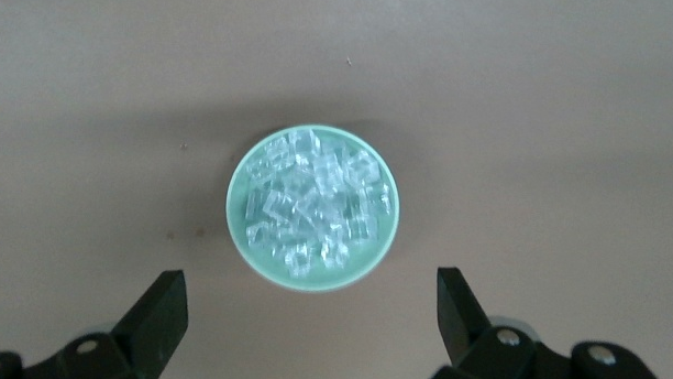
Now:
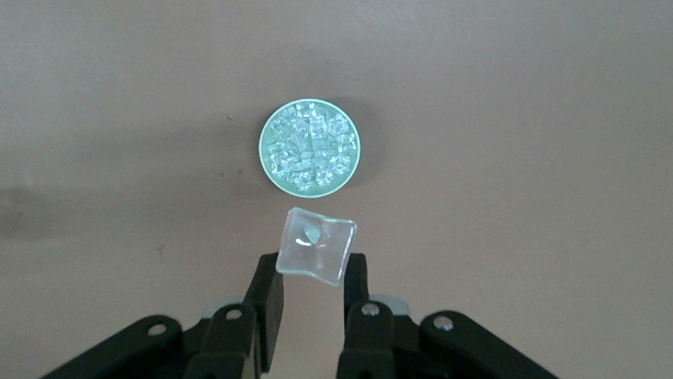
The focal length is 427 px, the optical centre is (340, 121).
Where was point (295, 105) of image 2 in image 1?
[290, 133]
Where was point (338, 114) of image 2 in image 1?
[361, 150]
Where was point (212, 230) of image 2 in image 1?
hidden
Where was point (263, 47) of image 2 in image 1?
[242, 34]
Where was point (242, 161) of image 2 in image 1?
[203, 215]
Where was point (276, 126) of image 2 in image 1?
[257, 167]
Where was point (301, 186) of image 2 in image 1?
[296, 269]
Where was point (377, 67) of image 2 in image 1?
[428, 74]
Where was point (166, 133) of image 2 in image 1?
[83, 167]
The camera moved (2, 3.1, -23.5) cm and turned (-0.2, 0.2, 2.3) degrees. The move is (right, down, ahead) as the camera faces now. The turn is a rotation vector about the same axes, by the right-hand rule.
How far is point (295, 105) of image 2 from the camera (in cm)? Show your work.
Same point in image 1: (290, 133)
Lens distortion: small
Without the rotation = (290, 133) rotated by (0.2, -0.2, -2.3) degrees = (289, 134)
Shift in y = 134 - 105 = 29 px
Pixels from centre = 134 - 121 = 13 px
Depth = (focal length * move down - pixels from centre * move ahead) / shift = (427 * 3.1 - 13 * (-23.5)) / 29 = (1323.7 - (-305.5)) / 29 = 1629.2 / 29 = 56.2 cm
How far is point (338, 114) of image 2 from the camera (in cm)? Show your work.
Same point in image 1: (361, 150)
Lens distortion: small
Without the rotation = (361, 150) rotated by (0.2, -0.2, -2.3) degrees = (361, 148)
Shift in y = 148 - 114 = 34 px
Pixels from centre = 148 - 121 = 27 px
Depth = (focal length * move down - pixels from centre * move ahead) / shift = (427 * 3.1 - 27 * (-23.5)) / 34 = (1323.7 - (-634.5)) / 34 = 1958.2 / 34 = 57.6 cm
